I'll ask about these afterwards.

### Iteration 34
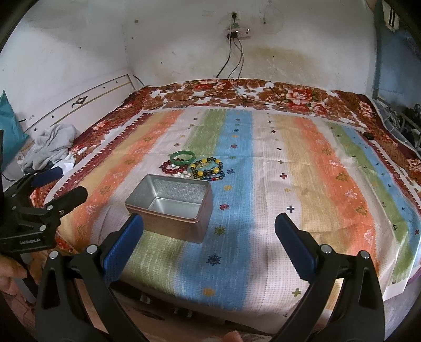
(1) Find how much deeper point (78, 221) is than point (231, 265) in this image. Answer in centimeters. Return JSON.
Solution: {"value_cm": 6.3}
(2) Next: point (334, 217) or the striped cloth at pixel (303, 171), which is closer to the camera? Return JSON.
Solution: {"value": "point (334, 217)"}

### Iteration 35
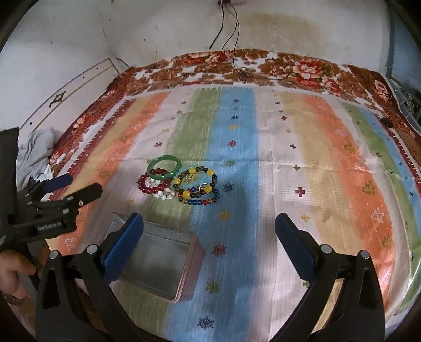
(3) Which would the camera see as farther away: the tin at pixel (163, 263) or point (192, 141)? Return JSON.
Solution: {"value": "point (192, 141)"}
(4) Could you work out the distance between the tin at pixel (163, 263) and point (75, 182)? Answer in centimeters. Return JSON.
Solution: {"value_cm": 41.2}
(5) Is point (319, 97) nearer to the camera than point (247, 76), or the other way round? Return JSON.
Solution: {"value": "point (319, 97)"}
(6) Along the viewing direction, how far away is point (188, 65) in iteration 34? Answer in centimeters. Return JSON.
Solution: {"value_cm": 106.9}
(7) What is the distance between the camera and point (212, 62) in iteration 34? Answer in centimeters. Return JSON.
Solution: {"value_cm": 101.4}

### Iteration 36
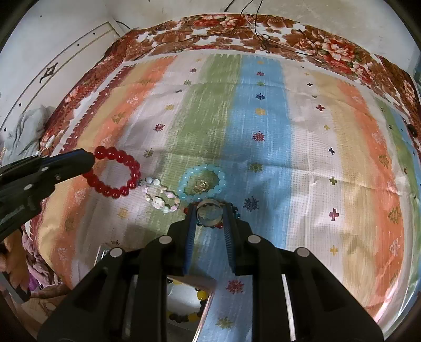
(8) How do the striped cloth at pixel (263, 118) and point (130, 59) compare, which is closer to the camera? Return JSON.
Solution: {"value": "striped cloth at pixel (263, 118)"}
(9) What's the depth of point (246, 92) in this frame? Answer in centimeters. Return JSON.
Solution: {"value_cm": 32.8}
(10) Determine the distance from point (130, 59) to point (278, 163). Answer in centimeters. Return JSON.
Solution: {"value_cm": 75.0}
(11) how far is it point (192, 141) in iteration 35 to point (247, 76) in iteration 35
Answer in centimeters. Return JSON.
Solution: {"value_cm": 50.6}
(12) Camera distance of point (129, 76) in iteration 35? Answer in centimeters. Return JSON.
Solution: {"value_cm": 85.8}
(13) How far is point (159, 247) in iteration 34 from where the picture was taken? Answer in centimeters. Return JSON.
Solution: {"value_cm": 26.1}
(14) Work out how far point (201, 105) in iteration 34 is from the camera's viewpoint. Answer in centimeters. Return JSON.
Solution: {"value_cm": 84.0}
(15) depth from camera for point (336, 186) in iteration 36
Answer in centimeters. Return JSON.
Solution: {"value_cm": 21.0}
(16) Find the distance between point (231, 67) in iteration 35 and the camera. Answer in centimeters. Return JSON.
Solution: {"value_cm": 73.3}
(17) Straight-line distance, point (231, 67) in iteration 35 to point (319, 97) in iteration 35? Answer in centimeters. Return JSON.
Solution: {"value_cm": 47.8}
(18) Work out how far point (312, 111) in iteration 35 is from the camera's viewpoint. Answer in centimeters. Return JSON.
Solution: {"value_cm": 43.2}
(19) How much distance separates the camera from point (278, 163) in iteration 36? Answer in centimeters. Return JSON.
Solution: {"value_cm": 24.4}
